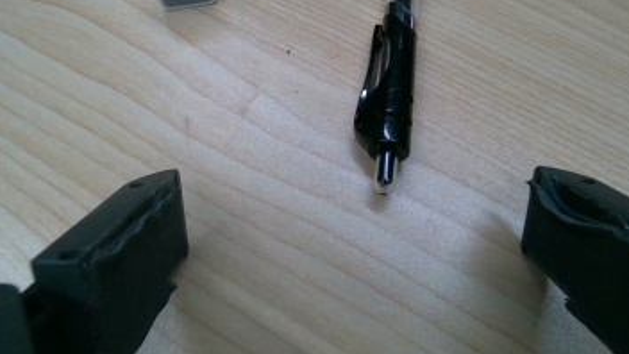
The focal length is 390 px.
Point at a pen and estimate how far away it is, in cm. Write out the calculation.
Pixel: (385, 108)
Endpoints: (368, 65), (413, 68)
Apparent size = sqrt((413 - 368)**2 + (68 - 65)**2) = 45 px
True size ~ 1.3 cm
Depth = focal length * true size / apparent size = 390 * 1.3 / 45 = 11.3 cm
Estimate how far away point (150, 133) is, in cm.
11.6
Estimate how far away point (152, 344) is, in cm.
8.9
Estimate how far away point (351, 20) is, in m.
0.138
